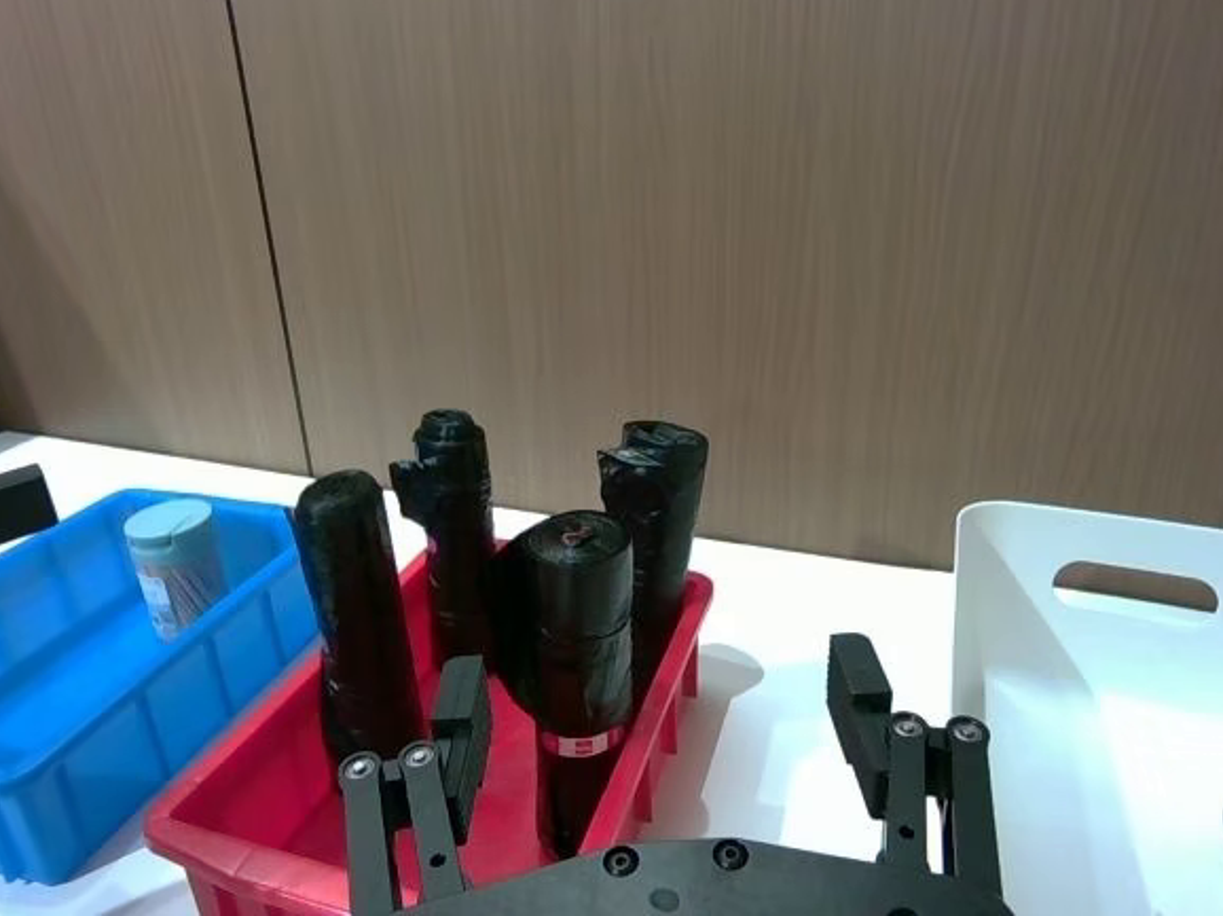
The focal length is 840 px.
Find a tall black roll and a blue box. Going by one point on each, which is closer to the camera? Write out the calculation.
Tall black roll: at (373, 713), depth ≈ 39.4 cm
Blue box: at (66, 625), depth ≈ 54.0 cm
Comparison: 39.4 < 54.0
Closer: tall black roll
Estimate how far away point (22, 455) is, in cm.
81.9
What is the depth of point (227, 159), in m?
0.68
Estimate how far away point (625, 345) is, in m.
0.63
